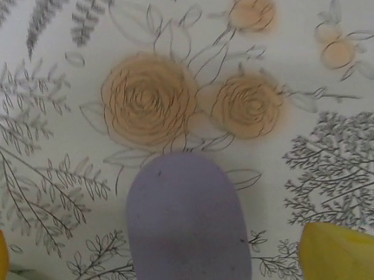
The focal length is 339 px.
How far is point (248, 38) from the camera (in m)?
0.142
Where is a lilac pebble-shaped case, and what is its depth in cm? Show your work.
Pixel: (189, 236)
Edges: (130, 250), (245, 231)
Span in the image = sqrt((245 - 130)**2 + (250 - 231)**2) = 117 px
Actual span ~ 4.7 cm
Depth = focal length * actual span / span in the image = 339 * 4.7 / 117 = 13.6 cm
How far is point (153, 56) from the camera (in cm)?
14.4
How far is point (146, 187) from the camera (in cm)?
13.8
